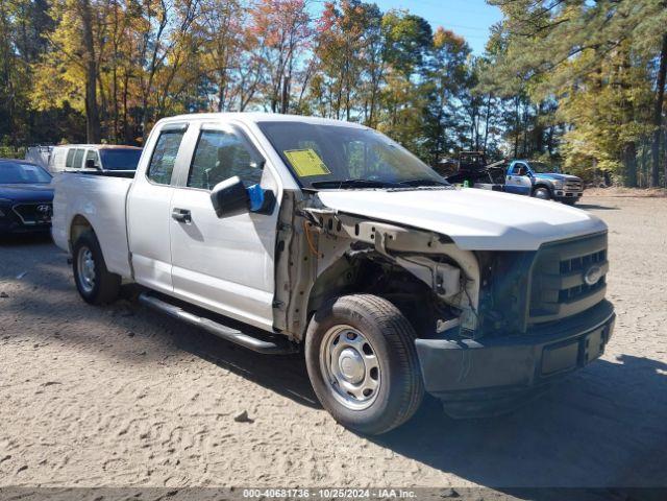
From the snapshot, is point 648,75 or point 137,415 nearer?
point 137,415

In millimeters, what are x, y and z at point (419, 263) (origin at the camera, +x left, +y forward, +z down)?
(-474, 3146, 72)

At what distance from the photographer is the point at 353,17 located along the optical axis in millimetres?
31641

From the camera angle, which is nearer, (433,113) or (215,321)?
(215,321)

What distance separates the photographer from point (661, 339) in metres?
5.11

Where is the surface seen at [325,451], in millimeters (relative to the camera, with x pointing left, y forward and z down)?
(45, 3273, 1150)

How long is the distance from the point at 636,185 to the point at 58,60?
88.8 ft

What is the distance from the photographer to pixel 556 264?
3.17 metres

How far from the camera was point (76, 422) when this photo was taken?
357 centimetres

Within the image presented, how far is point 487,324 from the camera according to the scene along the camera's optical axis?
3043 mm

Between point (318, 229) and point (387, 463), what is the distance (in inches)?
55.8

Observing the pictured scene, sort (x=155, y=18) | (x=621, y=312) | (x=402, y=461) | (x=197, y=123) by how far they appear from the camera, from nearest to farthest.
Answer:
1. (x=402, y=461)
2. (x=197, y=123)
3. (x=621, y=312)
4. (x=155, y=18)

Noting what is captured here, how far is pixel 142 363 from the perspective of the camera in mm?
4551

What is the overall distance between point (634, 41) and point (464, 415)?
23.0 metres

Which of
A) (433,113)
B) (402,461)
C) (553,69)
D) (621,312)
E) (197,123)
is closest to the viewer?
(402,461)

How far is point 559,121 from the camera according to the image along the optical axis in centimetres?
3284

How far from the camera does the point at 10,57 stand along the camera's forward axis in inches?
1256

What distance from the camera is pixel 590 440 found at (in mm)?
3383

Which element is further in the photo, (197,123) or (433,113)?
(433,113)

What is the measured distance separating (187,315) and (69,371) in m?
0.97

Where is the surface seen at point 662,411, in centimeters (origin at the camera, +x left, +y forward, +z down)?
(-215, 374, 105)

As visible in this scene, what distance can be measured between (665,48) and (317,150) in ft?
91.1

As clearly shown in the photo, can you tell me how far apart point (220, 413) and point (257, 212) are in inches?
52.7
